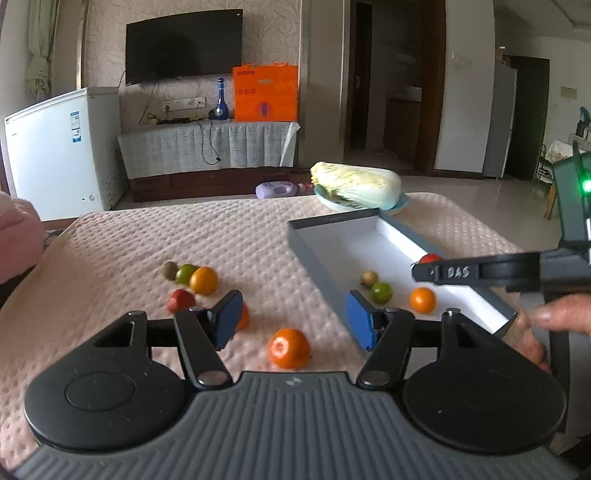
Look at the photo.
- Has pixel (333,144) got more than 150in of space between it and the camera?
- No.
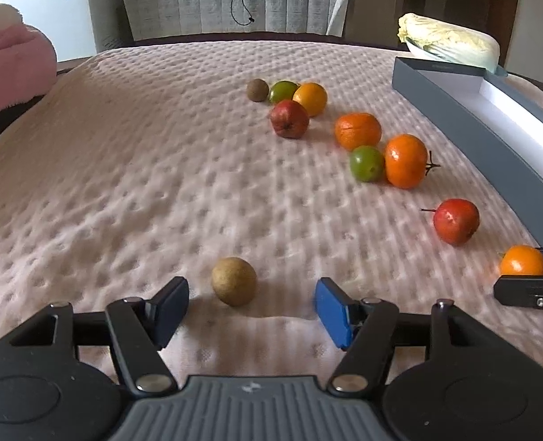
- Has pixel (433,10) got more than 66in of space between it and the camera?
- Yes.
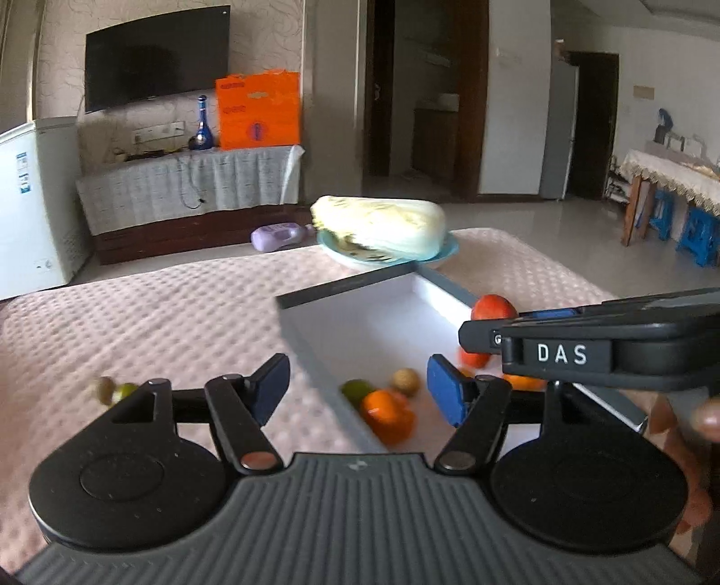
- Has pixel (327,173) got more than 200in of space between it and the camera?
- No.
